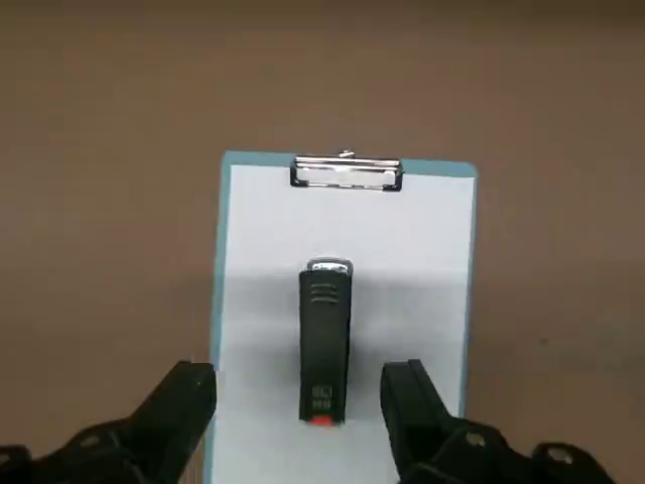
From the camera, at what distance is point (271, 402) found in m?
0.338

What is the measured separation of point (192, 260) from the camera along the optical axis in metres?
0.345

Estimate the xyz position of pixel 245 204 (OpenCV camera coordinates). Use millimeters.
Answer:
(-70, -37, 341)

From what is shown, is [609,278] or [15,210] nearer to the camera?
[609,278]

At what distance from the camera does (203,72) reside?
1.139 ft

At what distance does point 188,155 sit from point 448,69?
9.47 inches

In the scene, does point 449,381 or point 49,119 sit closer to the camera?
point 449,381

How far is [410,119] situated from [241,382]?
272 mm

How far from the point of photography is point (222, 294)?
1.122ft

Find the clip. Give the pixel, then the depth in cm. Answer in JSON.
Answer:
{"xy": [346, 174], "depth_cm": 33.5}

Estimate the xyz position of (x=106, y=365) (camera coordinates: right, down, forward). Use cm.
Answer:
(-19.7, 10.7, 34.8)

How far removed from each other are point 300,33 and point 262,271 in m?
0.213

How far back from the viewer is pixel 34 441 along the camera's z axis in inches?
13.78

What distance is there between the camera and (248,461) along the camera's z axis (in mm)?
339

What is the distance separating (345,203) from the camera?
1.102ft

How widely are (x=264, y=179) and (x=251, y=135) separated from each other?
1.65 inches

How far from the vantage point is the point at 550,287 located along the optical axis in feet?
1.083

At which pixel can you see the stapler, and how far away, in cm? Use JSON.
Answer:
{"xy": [326, 342], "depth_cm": 27.1}
